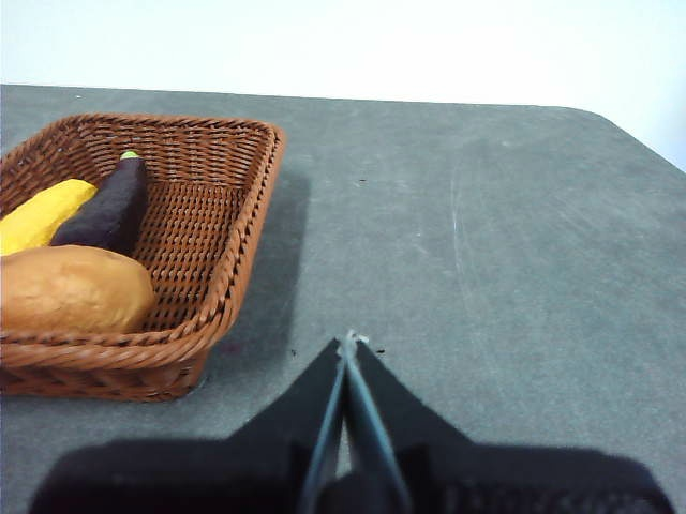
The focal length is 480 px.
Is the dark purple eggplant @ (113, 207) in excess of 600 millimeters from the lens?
no
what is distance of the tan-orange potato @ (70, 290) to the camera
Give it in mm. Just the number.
226
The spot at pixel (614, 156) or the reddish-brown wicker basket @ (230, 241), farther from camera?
spot at pixel (614, 156)
